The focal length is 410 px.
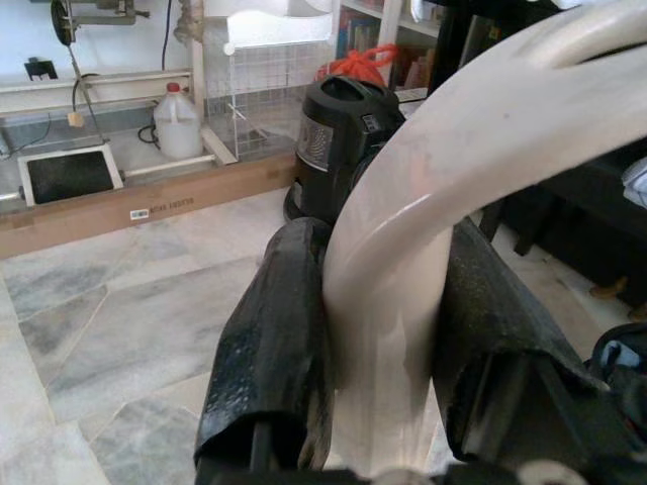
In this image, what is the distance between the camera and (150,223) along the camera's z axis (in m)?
1.139

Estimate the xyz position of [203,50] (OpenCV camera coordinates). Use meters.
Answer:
(-0.398, -0.600, 1.299)

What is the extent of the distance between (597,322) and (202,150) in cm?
129.0

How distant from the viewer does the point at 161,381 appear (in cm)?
80.0

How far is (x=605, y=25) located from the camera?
7.6cm

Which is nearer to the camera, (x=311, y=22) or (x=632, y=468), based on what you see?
(x=632, y=468)

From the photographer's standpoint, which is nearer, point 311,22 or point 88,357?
point 88,357

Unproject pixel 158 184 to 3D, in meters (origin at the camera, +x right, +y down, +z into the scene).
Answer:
(-0.471, -0.143, 1.124)

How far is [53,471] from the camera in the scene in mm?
670

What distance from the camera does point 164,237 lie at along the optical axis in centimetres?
110.0

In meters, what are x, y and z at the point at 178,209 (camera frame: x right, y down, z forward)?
(-0.431, -0.075, 1.171)

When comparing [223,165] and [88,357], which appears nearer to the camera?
[88,357]

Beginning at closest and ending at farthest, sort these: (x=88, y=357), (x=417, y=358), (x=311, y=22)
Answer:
1. (x=417, y=358)
2. (x=88, y=357)
3. (x=311, y=22)

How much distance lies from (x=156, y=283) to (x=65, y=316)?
0.199 metres

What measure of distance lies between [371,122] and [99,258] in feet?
2.483

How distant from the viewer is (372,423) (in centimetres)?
8.2

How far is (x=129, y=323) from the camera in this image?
34.94 inches

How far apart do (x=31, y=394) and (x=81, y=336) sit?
0.133 metres

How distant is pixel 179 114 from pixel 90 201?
1.359ft

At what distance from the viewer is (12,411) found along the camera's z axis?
73.2cm

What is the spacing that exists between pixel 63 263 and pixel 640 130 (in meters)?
1.171

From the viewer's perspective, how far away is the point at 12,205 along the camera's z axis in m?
1.065

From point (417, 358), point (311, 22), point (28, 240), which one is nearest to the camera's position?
point (417, 358)
